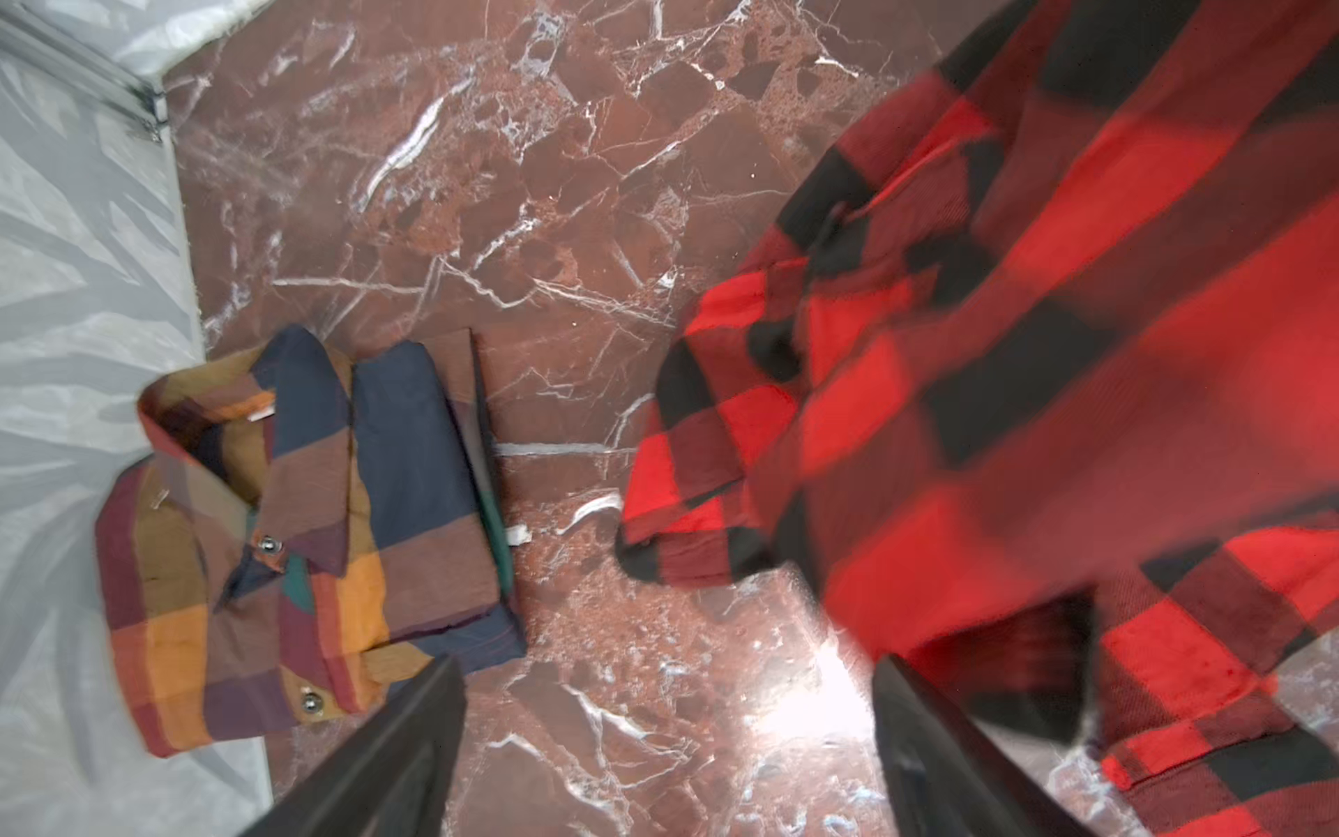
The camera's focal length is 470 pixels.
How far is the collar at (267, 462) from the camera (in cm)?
30.7
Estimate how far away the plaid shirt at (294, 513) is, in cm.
29.1
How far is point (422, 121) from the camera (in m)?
0.35
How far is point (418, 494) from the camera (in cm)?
28.7
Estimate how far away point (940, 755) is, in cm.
7.0
